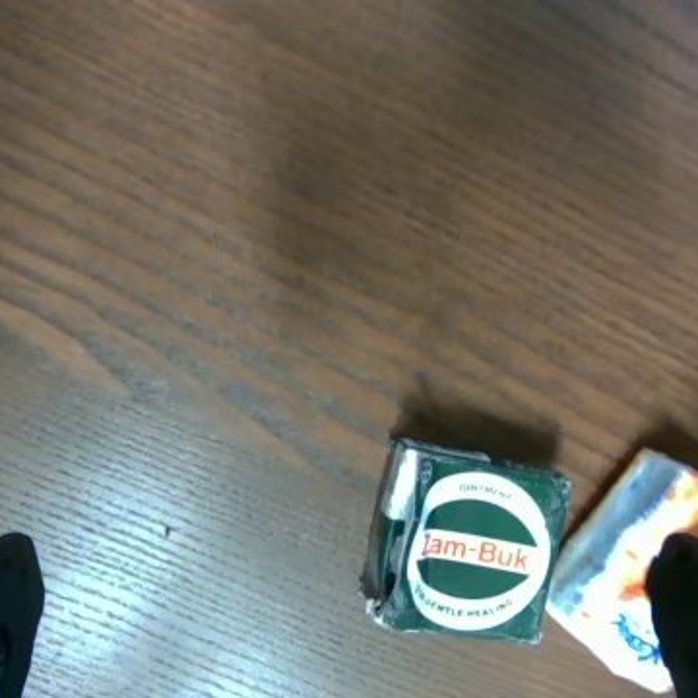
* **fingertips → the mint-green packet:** 132 millimeters
